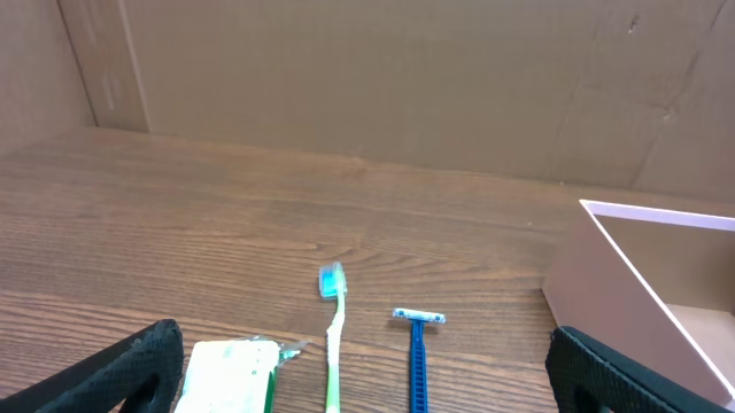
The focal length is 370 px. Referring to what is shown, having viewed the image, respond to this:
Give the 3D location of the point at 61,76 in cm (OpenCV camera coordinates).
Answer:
(-48.2, -20.7, 57.9)

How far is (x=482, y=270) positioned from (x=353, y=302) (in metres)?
0.147

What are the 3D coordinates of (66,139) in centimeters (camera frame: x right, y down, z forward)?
(-48.5, -11.1, 59.1)

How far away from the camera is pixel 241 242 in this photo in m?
0.400

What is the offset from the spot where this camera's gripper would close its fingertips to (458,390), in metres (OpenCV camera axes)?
(0.067, 0.099, 0.175)

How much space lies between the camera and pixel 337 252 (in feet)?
1.305

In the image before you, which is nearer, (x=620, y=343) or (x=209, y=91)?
(x=620, y=343)

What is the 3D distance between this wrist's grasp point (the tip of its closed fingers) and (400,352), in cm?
21.7

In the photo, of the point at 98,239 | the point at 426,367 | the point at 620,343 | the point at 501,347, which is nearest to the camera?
the point at 620,343

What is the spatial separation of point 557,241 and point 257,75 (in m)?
0.481

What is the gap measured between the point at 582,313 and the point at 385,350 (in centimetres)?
16.1

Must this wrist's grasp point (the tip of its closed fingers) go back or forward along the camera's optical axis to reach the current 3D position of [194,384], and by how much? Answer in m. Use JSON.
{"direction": "forward", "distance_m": 0.133}

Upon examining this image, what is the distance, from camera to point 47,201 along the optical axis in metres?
0.436

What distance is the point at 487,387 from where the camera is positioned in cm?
27.4

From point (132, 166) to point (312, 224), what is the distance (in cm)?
29.6

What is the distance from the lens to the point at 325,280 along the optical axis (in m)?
0.343

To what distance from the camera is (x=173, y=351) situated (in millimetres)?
91

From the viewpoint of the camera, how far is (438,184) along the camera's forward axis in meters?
0.564

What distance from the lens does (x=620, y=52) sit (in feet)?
1.641

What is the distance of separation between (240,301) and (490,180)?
16.55 inches

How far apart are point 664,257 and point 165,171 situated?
59.6cm

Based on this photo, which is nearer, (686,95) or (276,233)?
(276,233)

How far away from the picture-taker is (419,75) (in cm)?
54.1

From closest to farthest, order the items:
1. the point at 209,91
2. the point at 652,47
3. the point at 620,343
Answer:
the point at 620,343 → the point at 652,47 → the point at 209,91

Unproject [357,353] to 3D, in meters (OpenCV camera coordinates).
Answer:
(-0.009, 0.114, 0.290)

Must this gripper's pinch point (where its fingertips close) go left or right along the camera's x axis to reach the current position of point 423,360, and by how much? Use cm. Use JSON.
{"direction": "right", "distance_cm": 4.2}
